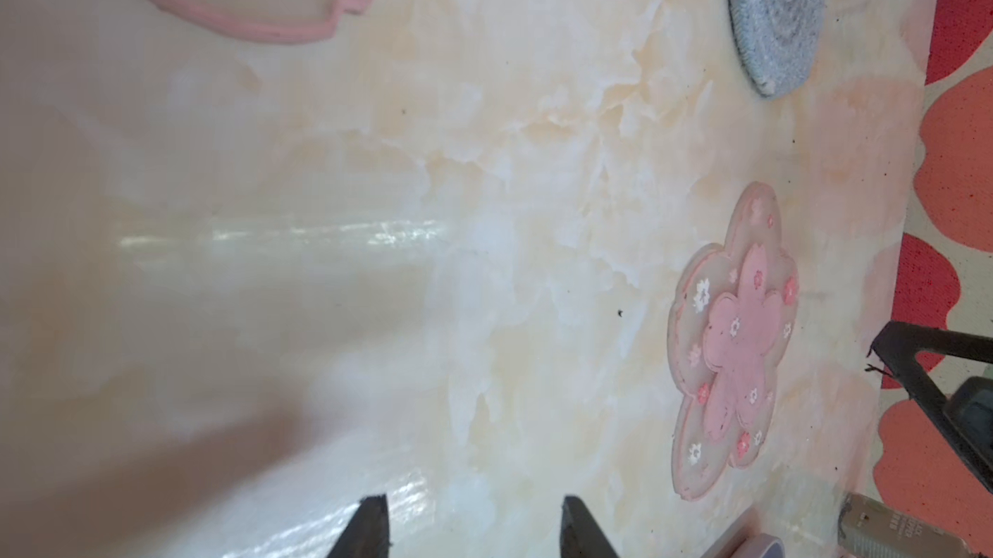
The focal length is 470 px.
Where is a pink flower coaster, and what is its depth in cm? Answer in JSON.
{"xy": [734, 311], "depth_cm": 24.4}
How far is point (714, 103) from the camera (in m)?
0.208
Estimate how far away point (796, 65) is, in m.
0.246
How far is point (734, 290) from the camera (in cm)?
24.3
